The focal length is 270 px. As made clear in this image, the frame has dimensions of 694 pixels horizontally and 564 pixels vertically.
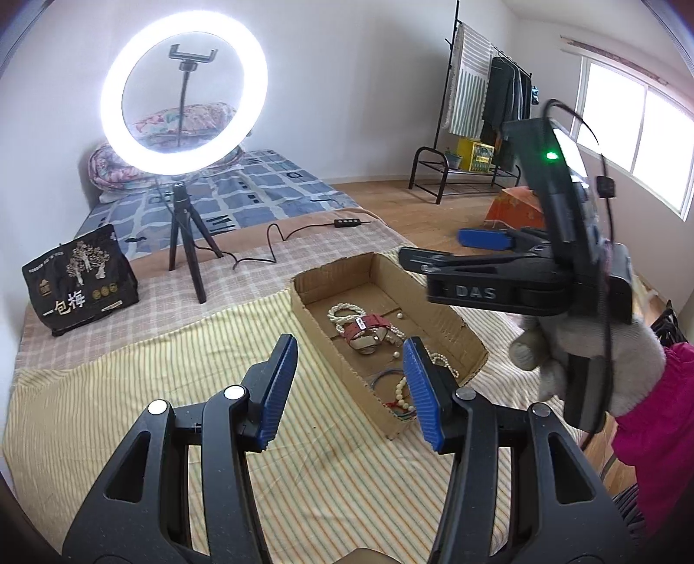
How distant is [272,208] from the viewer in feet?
2.47

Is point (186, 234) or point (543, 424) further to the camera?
point (186, 234)

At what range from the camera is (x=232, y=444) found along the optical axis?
2.12 inches

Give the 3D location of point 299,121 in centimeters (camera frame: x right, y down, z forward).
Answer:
(-31.4, -98.3, 150.3)

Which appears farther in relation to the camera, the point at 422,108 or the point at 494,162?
the point at 494,162

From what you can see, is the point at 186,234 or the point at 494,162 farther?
the point at 494,162

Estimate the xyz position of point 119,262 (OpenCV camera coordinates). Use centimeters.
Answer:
(-38.8, -2.0, 33.0)

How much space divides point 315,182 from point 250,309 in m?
0.73

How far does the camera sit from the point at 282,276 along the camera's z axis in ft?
1.59

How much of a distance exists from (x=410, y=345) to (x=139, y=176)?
1.18 m

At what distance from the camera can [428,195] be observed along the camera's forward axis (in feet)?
6.50

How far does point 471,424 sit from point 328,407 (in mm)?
264

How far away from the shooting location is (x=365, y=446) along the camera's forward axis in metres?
0.26

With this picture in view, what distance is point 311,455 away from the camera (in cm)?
23.9

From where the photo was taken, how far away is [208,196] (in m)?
0.82

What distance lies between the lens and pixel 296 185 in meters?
0.96

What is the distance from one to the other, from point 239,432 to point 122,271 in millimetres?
454
